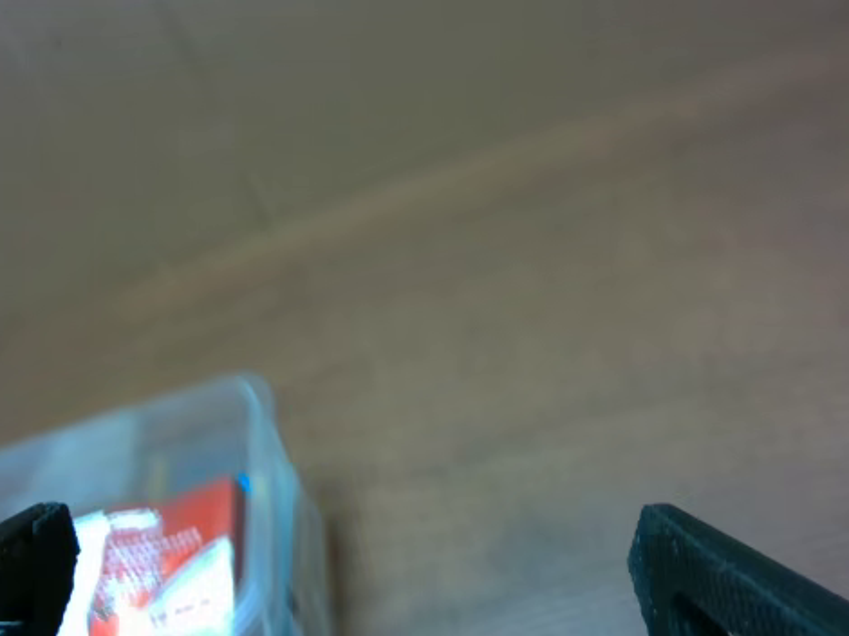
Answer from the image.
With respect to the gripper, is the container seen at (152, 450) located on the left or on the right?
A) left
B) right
A
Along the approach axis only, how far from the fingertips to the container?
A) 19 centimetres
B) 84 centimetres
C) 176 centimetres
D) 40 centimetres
A
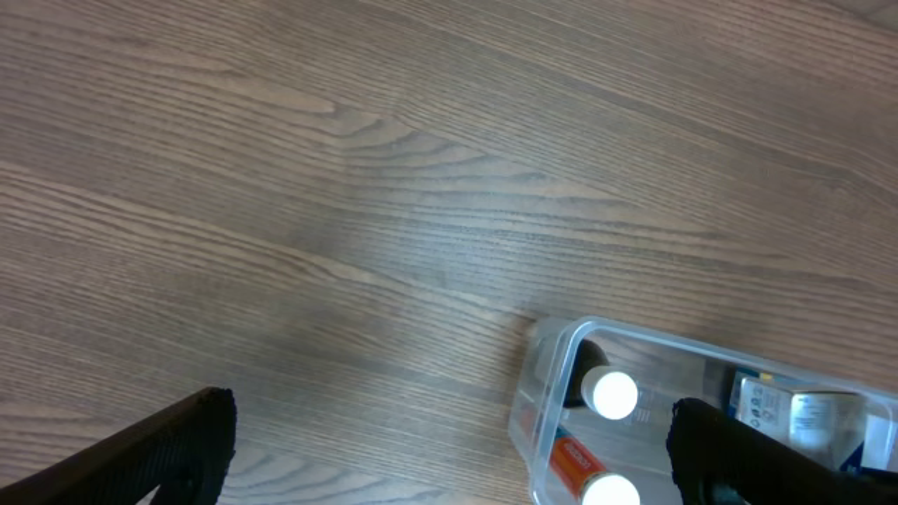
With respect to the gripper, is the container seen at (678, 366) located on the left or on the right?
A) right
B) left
A
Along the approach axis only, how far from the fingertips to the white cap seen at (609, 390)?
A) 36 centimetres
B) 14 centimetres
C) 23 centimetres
B
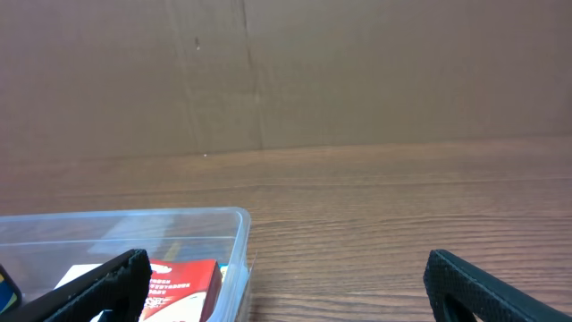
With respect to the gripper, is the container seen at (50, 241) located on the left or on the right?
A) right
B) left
B
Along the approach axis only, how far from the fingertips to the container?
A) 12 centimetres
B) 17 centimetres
B
